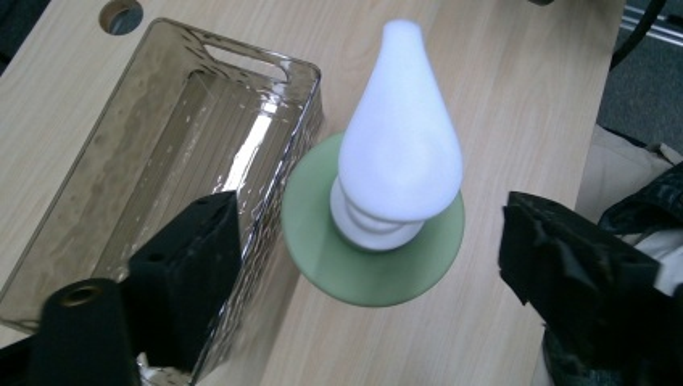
Query: How much is the distance from the spot at pixel [426, 134] to the spot at pixel [91, 193]? Give it in centimeters.
Result: 31.4
Query: How far does the spot at pixel [91, 193] lie from the point of view of this shot? Give it in centimeters.
Result: 29.2
Query: Which is at less depth: the spot at pixel [513, 131] or the spot at pixel [490, 362]?
Result: spot at pixel [490, 362]
Query: So how far away from us is the spot at pixel [422, 174] in this picture? Give it in centimeters.
Result: 7.9
